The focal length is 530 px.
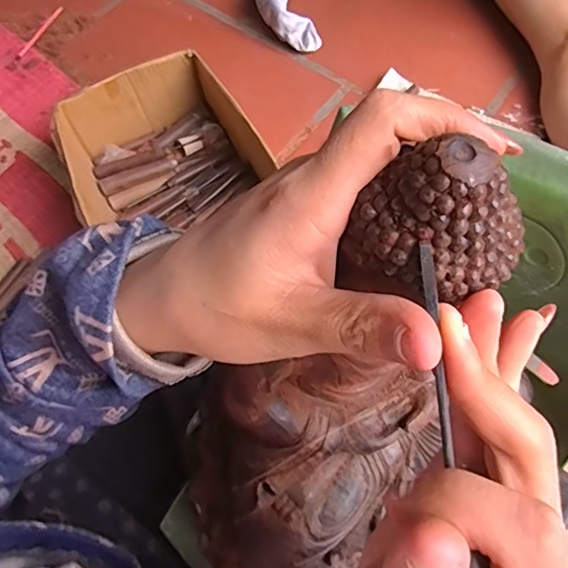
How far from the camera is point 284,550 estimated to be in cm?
29.2

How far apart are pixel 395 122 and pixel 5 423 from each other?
237mm

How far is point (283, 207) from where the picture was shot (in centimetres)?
16.4

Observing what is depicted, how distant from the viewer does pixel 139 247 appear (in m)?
0.219

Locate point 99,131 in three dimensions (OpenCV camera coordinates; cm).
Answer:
(-27.9, -23.6, 83.1)

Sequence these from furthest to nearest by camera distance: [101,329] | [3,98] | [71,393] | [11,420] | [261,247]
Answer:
[3,98] → [11,420] → [71,393] → [101,329] → [261,247]

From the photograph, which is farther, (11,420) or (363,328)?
(11,420)

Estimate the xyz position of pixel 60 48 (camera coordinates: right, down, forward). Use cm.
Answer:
(-41.4, -44.2, 100.4)

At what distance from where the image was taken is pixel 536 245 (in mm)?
335

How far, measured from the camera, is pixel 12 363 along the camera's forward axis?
0.238m

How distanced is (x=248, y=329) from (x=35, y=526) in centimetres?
20.2

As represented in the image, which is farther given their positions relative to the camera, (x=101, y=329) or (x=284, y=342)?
(x=101, y=329)

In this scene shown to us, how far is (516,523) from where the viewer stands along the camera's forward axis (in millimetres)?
132

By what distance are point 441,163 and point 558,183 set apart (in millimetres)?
201

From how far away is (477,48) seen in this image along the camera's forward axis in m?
0.972

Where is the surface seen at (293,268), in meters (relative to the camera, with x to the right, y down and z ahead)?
(0.004, -0.005, 0.173)

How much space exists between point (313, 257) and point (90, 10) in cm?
110.3

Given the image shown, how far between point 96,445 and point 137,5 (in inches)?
33.87

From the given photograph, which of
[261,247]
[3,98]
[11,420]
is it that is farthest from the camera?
[3,98]

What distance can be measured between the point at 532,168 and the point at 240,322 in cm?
21.6

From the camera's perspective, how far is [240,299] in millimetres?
177

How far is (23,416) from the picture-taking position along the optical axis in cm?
27.3

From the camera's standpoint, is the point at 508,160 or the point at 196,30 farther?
the point at 196,30
